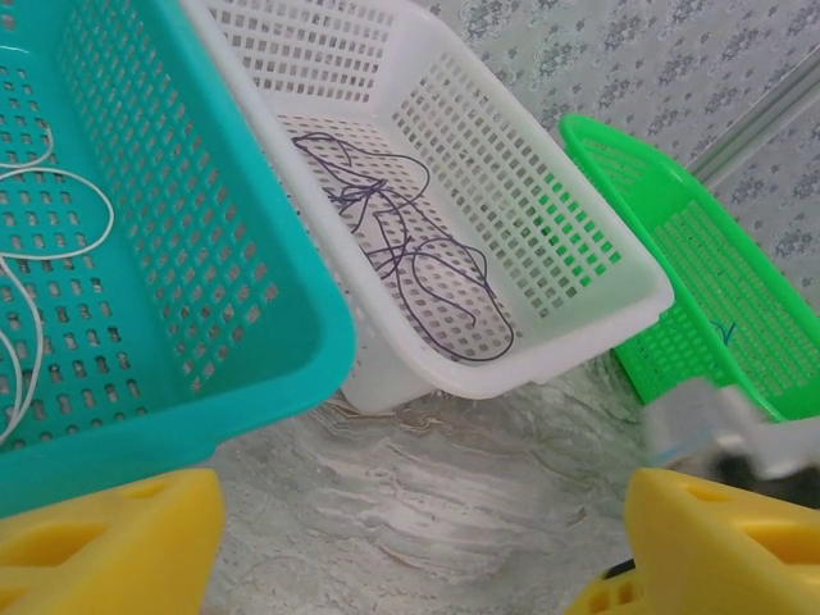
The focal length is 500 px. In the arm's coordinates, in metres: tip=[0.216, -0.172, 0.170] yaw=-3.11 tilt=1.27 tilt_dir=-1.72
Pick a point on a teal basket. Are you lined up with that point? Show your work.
Teal basket: pixel (194, 410)
Spot straight below the gripper: below the picture
Offset right in the picture ~ -0.040 m
Offset up in the picture ~ 0.033 m
Picture right, in the arm's axes = (cos(yaw), sin(yaw)) = (cos(-3.11), sin(-3.11)) = (-1.000, -0.032)
Picture up, in the arm's axes = (-sin(yaw), cos(yaw)) = (0.032, -1.000)
Move = offset right * picture right + offset up * picture up = -0.040 * (-1.000, -0.032) + 0.033 * (0.032, -1.000) = (0.041, -0.032) m
Goal = tip + move = (0.216, -0.172) + (0.041, -0.032) = (0.257, -0.204) m
Length of the move = sqrt(0.041**2 + (-0.032)**2) = 0.052 m
Lined up (within 0.02 m)? 0.052 >= 0.02, so no
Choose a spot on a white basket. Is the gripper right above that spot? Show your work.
White basket: pixel (551, 245)
Spot straight below the gripper: below the picture
Offset right in the picture ~ 0.173 m
Offset up in the picture ~ 0.280 m
Picture right, in the arm's axes = (cos(yaw), sin(yaw)) = (cos(-3.11), sin(-3.11)) = (-1.000, -0.032)
Picture up, in the arm's axes = (-sin(yaw), cos(yaw)) = (0.032, -1.000)
Move = offset right * picture right + offset up * picture up = 0.173 * (-1.000, -0.032) + 0.280 * (0.032, -1.000) = (-0.164, -0.286) m
Goal = tip + move = (0.216, -0.172) + (-0.164, -0.286) = (0.052, -0.458) m
Length of the move = sqrt((-0.164)**2 + (-0.286)**2) = 0.330 m
Lined up (within 0.02 m)? 0.330 >= 0.02, so no
